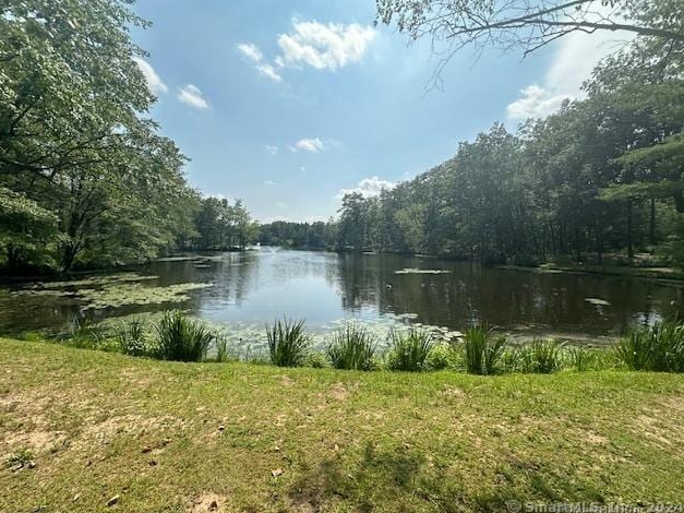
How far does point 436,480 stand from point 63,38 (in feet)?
25.4

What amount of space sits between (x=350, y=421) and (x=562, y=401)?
7.61ft

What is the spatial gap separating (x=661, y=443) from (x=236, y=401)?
12.7 feet

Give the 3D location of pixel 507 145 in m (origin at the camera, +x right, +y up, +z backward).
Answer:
(18.31, 12.21, -35.89)

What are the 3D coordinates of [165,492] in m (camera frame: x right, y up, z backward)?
(-1.17, -1.56, -2.13)

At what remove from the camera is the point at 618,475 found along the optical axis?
2320mm

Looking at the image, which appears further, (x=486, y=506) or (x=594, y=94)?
(x=594, y=94)

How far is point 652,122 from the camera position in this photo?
2319 centimetres

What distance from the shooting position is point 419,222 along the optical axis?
5265cm

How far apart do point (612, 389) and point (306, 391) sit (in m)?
3.60

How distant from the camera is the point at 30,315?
9.73m

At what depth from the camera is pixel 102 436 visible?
2.76m

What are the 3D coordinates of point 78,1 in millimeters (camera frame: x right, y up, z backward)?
(-4242, 4094, -5238)

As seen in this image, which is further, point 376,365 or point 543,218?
point 543,218

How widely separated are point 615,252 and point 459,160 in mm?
18094

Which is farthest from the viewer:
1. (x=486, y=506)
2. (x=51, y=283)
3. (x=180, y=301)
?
(x=51, y=283)

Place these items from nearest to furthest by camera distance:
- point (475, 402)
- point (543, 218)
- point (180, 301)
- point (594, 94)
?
point (475, 402)
point (180, 301)
point (594, 94)
point (543, 218)

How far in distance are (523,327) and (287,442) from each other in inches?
363

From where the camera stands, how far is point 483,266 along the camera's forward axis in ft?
103

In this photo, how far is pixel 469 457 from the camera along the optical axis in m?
2.50

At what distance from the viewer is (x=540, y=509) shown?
6.64 ft

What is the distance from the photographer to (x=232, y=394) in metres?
3.55

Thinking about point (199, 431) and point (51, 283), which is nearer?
point (199, 431)
